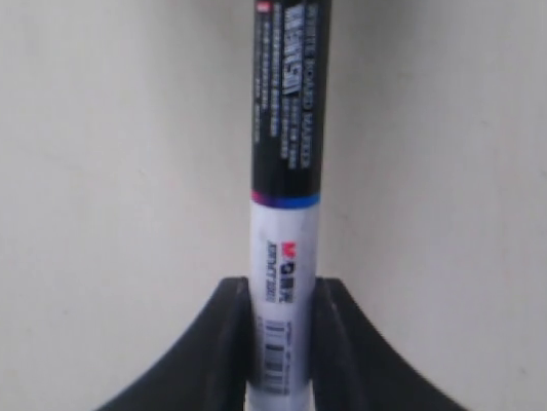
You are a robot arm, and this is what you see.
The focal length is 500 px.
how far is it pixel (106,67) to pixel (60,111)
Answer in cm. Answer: about 2.7 cm
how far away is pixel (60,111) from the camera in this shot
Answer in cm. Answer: about 16.6 cm
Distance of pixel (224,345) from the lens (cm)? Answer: about 8.6 cm
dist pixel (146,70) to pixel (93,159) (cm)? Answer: about 4.0 cm
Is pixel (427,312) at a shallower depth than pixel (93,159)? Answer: yes
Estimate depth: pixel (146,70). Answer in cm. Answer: about 14.7 cm
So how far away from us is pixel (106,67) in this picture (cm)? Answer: about 15.2 cm
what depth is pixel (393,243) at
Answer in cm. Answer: about 13.8 cm
